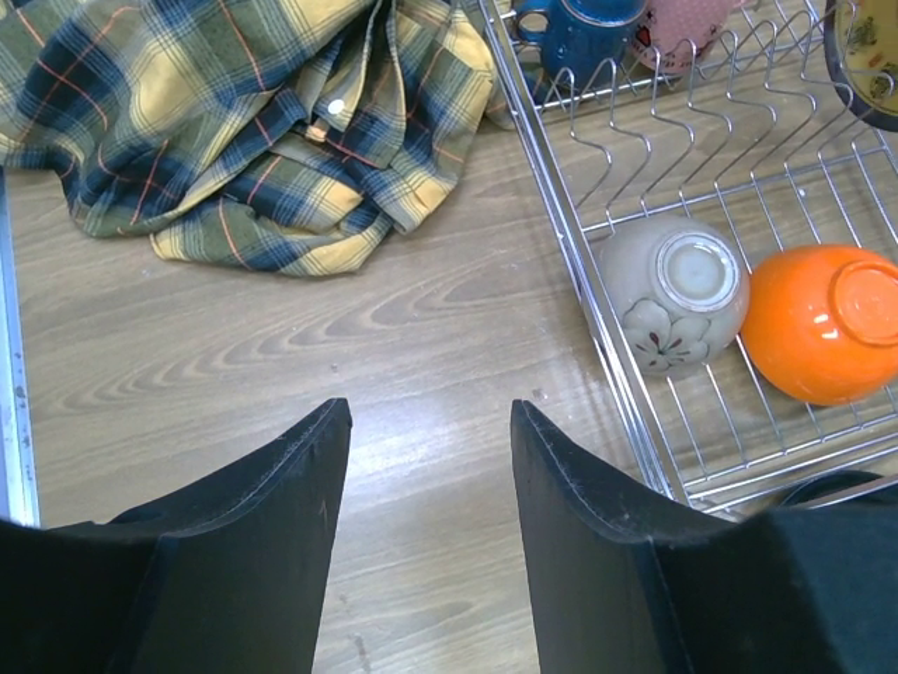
**Question:** If a hand at the photo's centre reaches for the rack located at [747, 143], does it go left or right?
**Answer:** right

**Question:** Would shoving the yellow patterned plate located at [862, 28] rightward bring it closer to the middle of the picture?
**Answer:** no

